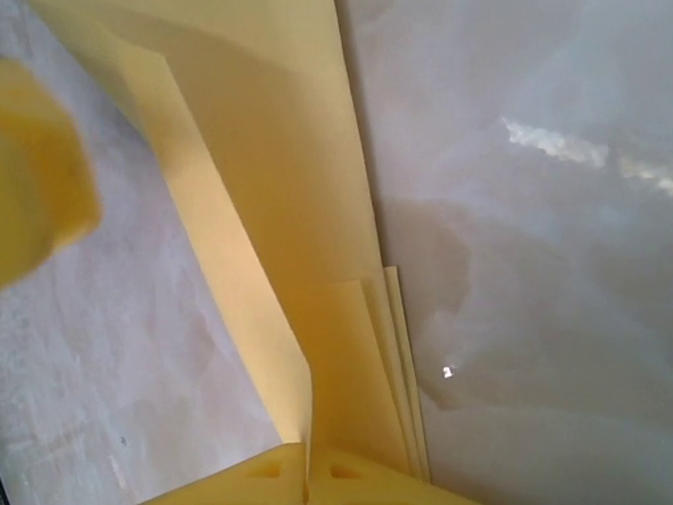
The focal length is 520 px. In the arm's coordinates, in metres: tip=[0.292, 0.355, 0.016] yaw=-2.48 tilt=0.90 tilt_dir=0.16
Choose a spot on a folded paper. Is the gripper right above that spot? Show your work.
Folded paper: pixel (280, 147)
Going straight down, the gripper lands at: (334, 459)
Gap right in the picture ~ -0.004 m
Gap up in the picture ~ 0.057 m
Picture right, in the arm's axes = (cos(yaw), sin(yaw)) = (cos(-2.48), sin(-2.48)) = (-0.789, -0.614)
Picture up, in the arm's axes = (-sin(yaw), cos(yaw)) = (0.614, -0.789)
Move = gap right * picture right + gap up * picture up = -0.004 * (-0.789, -0.614) + 0.057 * (0.614, -0.789) = (0.038, -0.043) m
New position = tip + move = (0.292, 0.355) + (0.038, -0.043) = (0.330, 0.312) m
Length of the move = sqrt(0.038**2 + (-0.043)**2) = 0.057 m
Lined up (within 0.02 m)? 0.057 >= 0.02, so no
